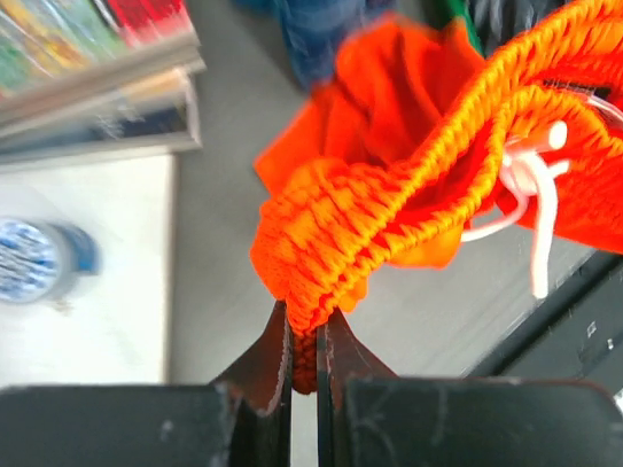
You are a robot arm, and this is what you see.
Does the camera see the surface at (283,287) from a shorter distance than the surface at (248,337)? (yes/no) Yes.
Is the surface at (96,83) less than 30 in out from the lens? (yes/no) Yes.
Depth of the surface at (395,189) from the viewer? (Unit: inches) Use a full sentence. The image puts the surface at (395,189) at a depth of 4.9 in.
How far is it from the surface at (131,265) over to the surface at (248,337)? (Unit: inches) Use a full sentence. In the real scene, the surface at (131,265) and the surface at (248,337) are separated by 5.5 in, point to point.
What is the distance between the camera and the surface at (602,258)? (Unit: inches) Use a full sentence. The image puts the surface at (602,258) at a depth of 19.4 in.
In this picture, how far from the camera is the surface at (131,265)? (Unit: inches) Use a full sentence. The distance from the camera to the surface at (131,265) is 16.0 in.
